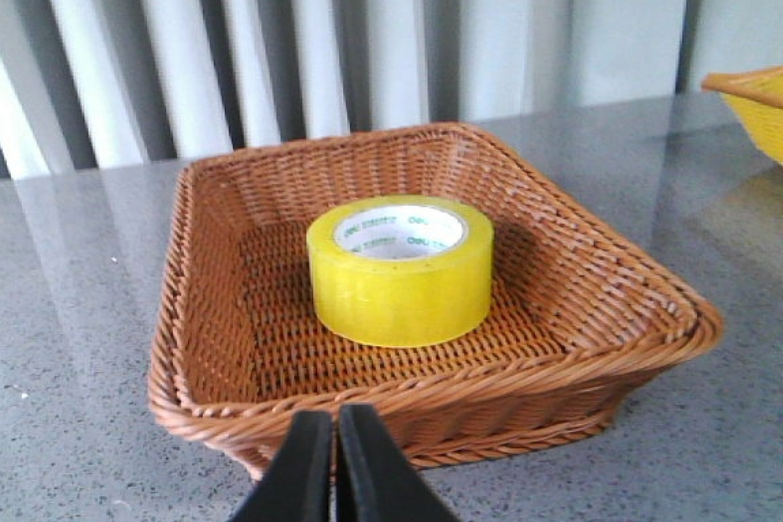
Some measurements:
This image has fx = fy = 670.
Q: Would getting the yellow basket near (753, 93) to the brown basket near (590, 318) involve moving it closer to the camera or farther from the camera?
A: closer
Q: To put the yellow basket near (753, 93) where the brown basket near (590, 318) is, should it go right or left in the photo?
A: left
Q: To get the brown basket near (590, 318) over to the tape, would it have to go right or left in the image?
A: left
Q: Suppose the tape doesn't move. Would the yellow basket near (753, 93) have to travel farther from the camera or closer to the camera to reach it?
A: closer
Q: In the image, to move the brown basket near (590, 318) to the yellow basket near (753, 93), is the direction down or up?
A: up
